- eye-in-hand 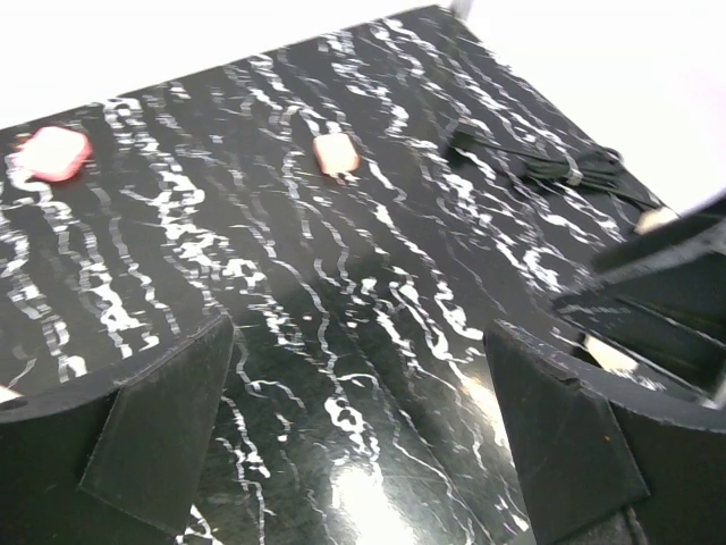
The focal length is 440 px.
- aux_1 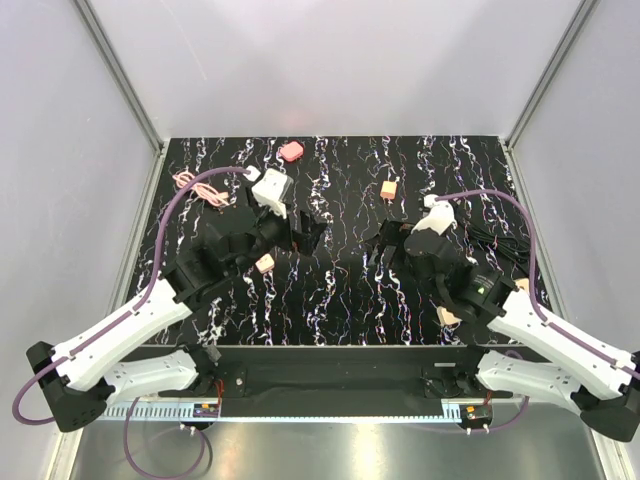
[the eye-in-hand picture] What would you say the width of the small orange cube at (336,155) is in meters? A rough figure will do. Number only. 0.05
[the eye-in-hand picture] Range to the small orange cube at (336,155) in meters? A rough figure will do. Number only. 0.58
